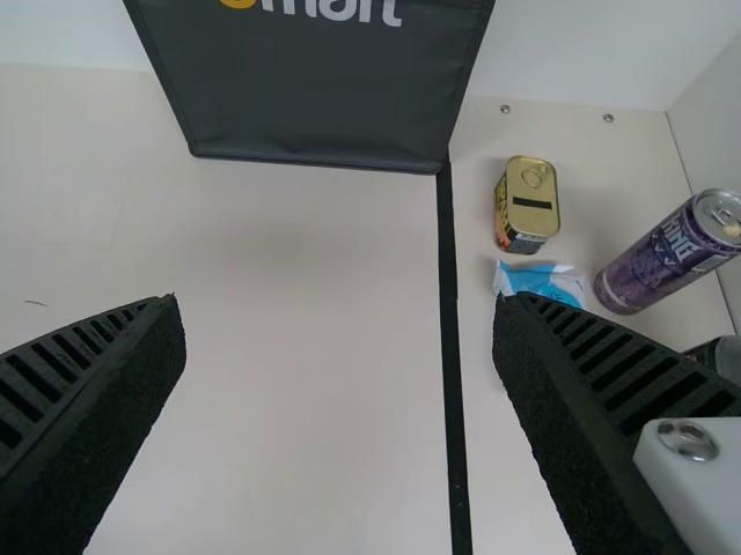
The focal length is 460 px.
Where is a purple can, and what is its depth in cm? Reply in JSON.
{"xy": [698, 237], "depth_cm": 35.4}
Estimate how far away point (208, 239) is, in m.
0.481
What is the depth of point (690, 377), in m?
0.074
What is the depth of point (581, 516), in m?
0.070
